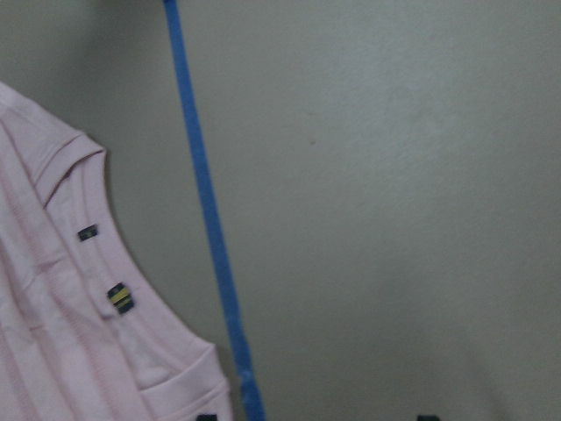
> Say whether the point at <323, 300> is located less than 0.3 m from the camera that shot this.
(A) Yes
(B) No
A
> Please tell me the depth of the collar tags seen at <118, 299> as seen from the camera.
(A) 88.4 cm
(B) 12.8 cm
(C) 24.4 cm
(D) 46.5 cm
C
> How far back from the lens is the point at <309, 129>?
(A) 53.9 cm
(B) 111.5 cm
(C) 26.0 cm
C
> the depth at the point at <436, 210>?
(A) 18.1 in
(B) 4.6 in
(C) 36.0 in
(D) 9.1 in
D
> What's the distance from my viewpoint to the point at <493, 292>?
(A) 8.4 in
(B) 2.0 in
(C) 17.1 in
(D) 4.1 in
A
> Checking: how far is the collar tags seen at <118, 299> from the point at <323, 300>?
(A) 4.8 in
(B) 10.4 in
A
